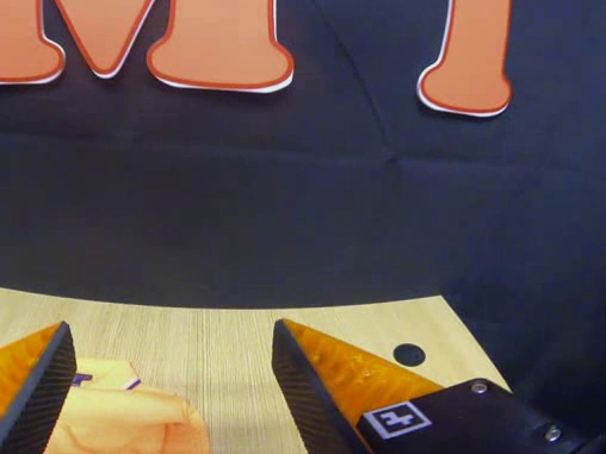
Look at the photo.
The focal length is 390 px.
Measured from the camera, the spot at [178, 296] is 533 mm away.
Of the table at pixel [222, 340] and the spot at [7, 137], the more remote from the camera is the table at pixel [222, 340].
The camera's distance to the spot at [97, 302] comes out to 514 mm.
